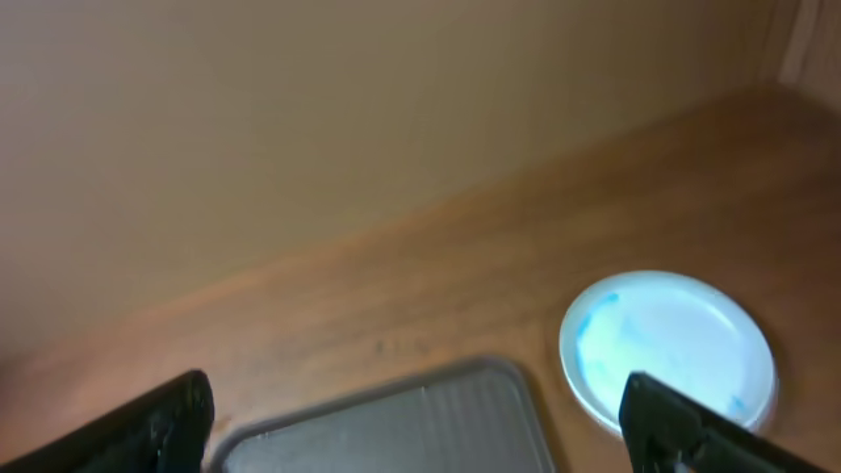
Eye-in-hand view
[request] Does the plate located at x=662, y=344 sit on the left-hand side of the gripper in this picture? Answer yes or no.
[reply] No.
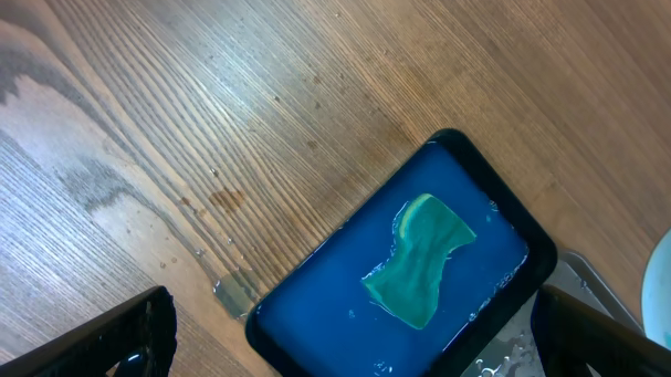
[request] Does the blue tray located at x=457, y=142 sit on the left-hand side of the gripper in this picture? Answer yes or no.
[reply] No.
